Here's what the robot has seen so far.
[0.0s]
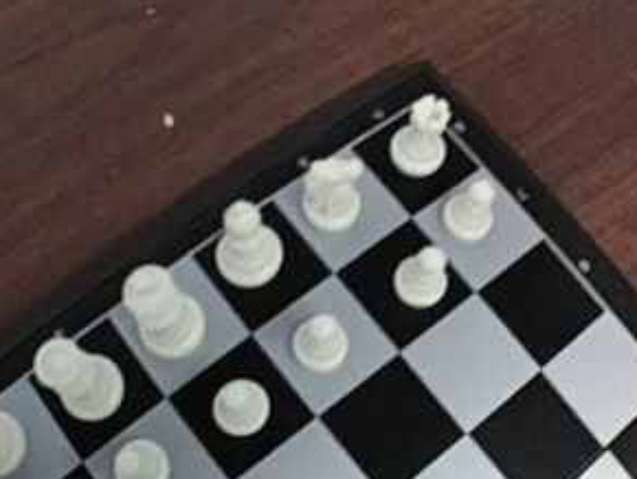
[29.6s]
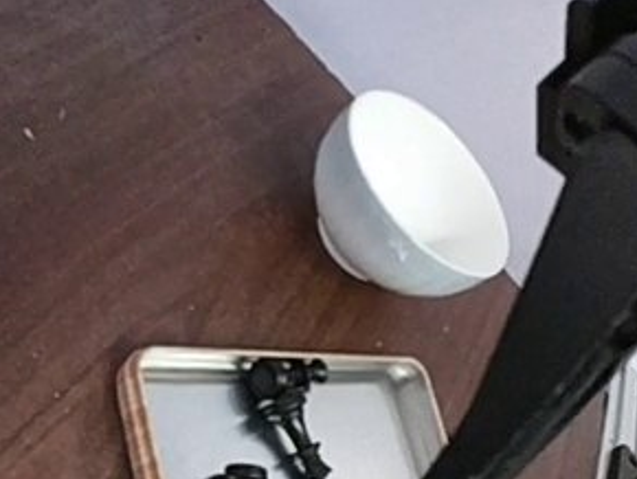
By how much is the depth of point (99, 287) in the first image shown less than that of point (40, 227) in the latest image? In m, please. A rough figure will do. 0.07 meters.
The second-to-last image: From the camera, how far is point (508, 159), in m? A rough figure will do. 0.25 meters.
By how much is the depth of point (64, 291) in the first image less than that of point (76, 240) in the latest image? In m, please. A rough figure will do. 0.06 meters.
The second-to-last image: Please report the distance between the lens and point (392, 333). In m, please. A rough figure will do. 0.22 meters.
